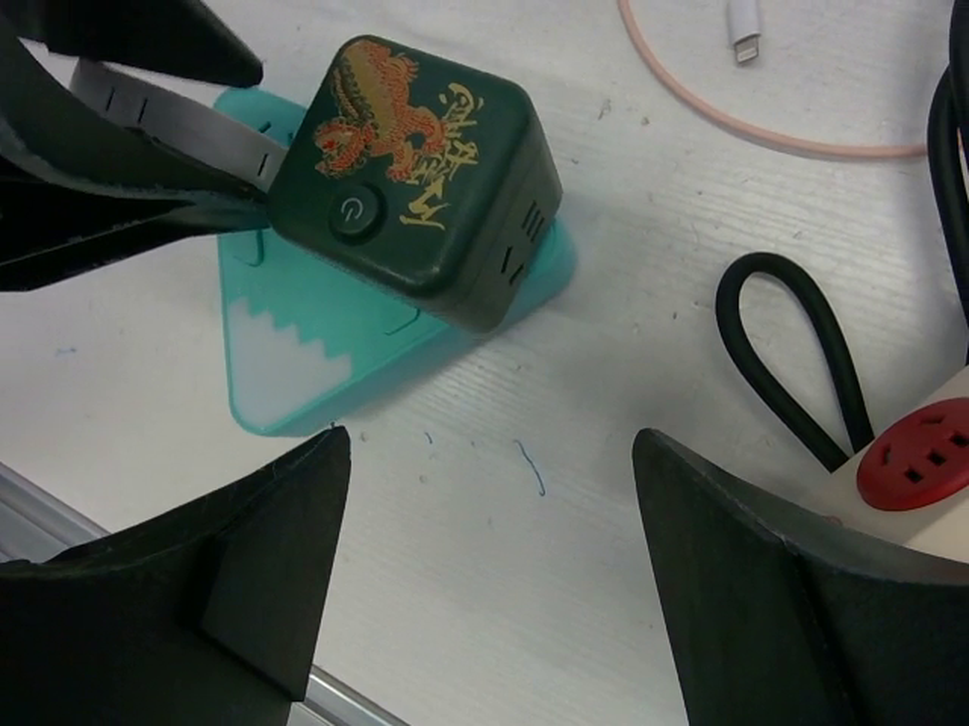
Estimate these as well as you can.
the dark green cube plug near column 418, row 182 est. width: 7.0 centimetres
the beige power strip near column 936, row 528 range from camera: 12.7 centimetres
dist the dark green cube plug near column 418, row 182 to the beige power strip near column 936, row 528: 13.8 centimetres
